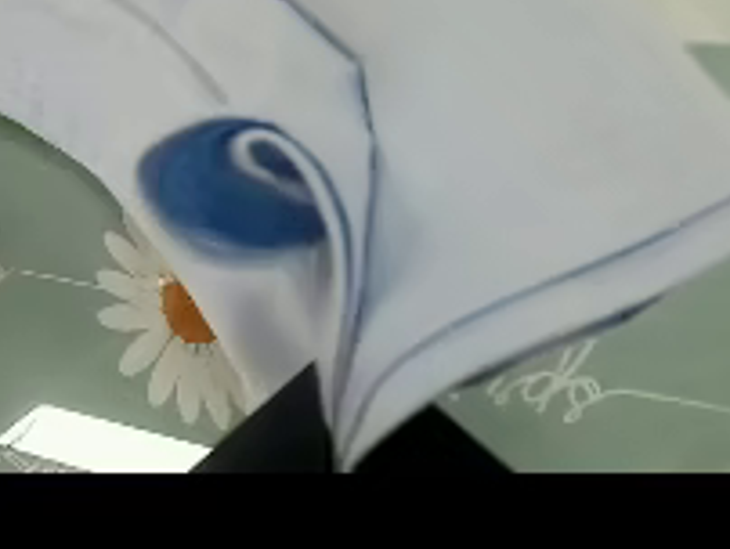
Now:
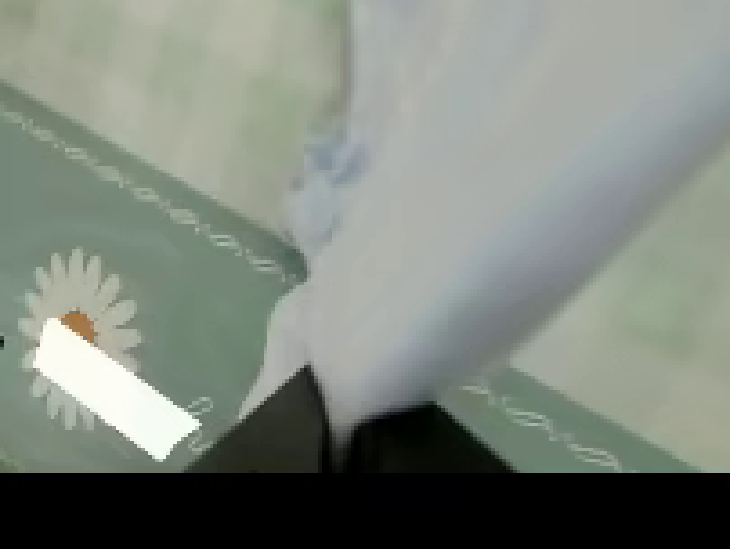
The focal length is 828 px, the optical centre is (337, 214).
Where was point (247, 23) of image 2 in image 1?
out of view
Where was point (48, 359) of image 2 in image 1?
out of view
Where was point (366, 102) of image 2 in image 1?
out of view
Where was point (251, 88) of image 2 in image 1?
out of view
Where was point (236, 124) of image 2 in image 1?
out of view
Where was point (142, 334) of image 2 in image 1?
out of view
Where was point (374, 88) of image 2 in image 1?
out of view
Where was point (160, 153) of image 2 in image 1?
out of view
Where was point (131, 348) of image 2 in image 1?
out of view
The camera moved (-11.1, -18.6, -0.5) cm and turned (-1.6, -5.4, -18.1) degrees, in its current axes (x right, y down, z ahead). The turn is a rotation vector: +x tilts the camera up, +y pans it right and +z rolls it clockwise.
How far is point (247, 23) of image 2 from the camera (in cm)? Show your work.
Match in image 1: out of view, so can't triangulate
Depth ≈ 48.4 cm
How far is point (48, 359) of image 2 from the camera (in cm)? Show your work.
Match in image 1: out of view, so can't triangulate
Depth ≈ 59.4 cm
